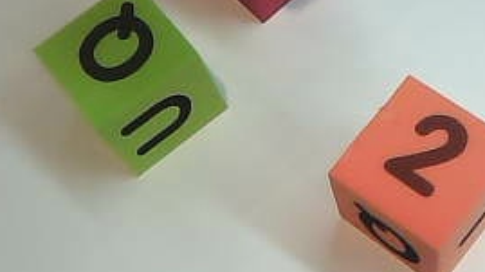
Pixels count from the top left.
> Which border of the image, right or left, is nearer to the lime-green block at <121, 60>?
[a] left
[b] right
a
> Suppose the picture is reflected across a vertical line. Would the lime-green block at <121, 60> then sit to the right or left of the orange block at <426, 177>?
[a] right
[b] left
a
> Sorting the lime-green block at <121, 60> and the orange block at <426, 177> by pixel row counted from the top, largest first, which ends up first in the list: the lime-green block at <121, 60> or the orange block at <426, 177>?
[a] the lime-green block
[b] the orange block
b
